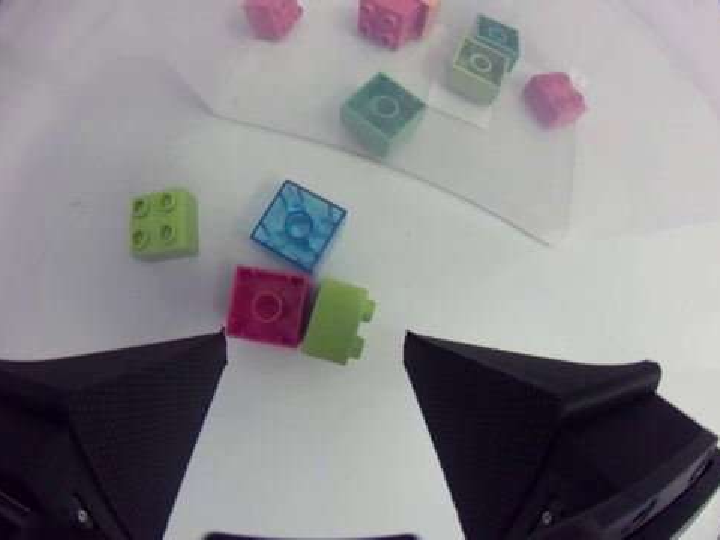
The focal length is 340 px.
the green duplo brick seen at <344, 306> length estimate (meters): 0.03
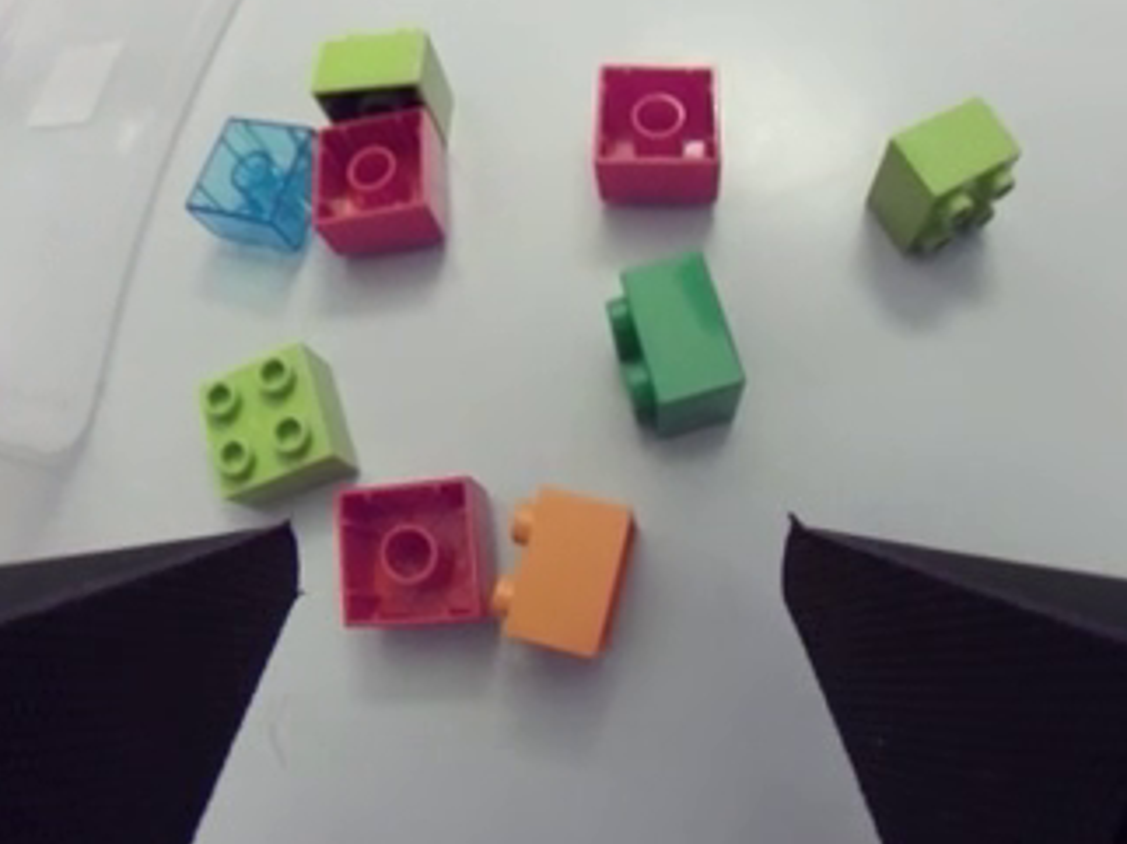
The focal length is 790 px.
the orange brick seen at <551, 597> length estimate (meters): 0.03
